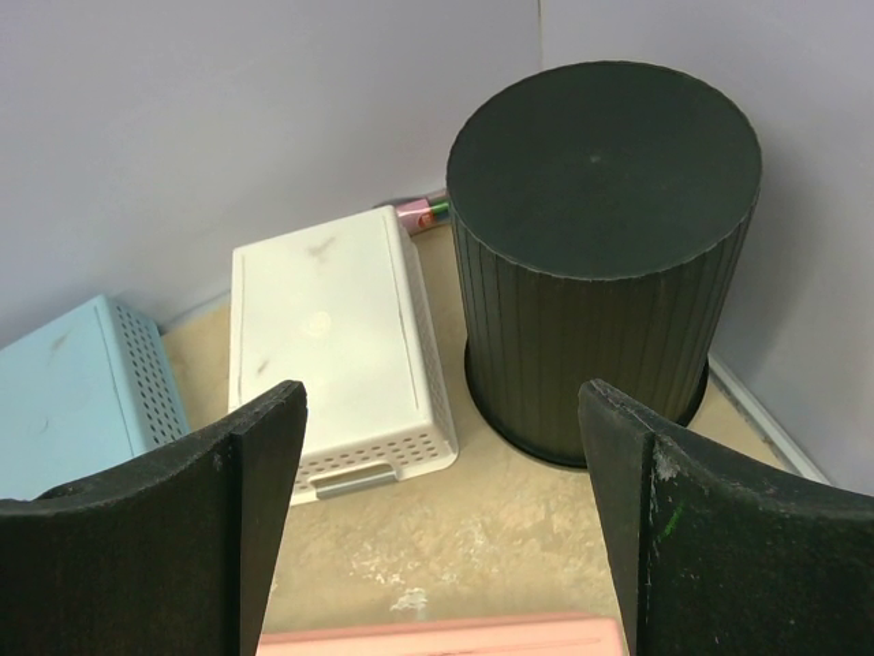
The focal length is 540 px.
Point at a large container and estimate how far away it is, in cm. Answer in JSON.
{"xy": [602, 181], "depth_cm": 31.0}
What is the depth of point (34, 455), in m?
0.51
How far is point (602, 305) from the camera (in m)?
0.29
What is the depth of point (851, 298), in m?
0.39
